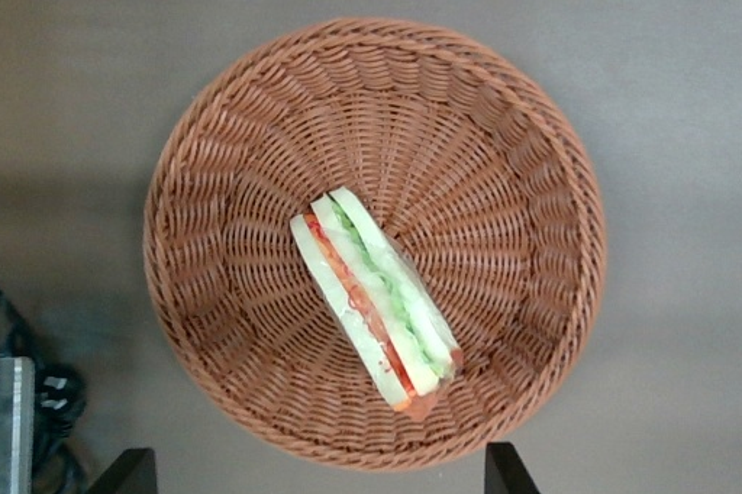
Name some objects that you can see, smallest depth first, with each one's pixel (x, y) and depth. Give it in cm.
1. wrapped sandwich: [403, 341], 30.5 cm
2. brown wicker basket: [463, 160], 38.0 cm

